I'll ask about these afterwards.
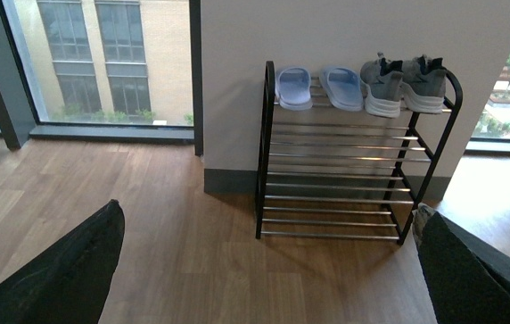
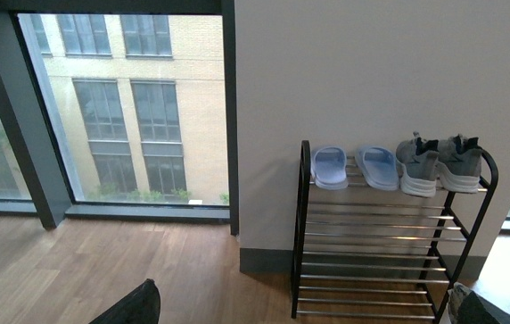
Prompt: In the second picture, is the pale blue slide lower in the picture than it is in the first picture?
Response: yes

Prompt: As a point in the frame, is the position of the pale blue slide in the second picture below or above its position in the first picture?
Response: below

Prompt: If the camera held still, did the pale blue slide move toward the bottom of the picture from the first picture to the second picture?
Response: yes

